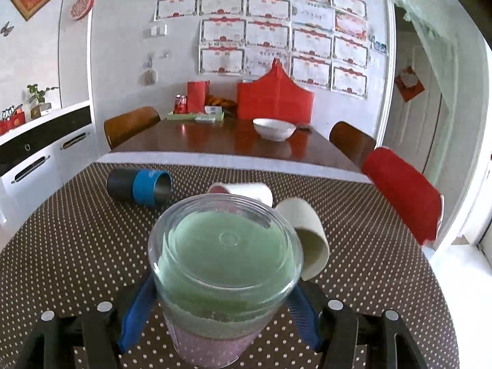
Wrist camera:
I'd like to know the width of the black-and-blue cup at (143, 186).
6.0cm
Nearer to camera: the white bowl at (270, 129), or the black-and-blue cup at (143, 186)?
the black-and-blue cup
If you stretched a string from the can at (181, 108) straight to the black-and-blue cup at (143, 186), how long would it be?
94.8cm
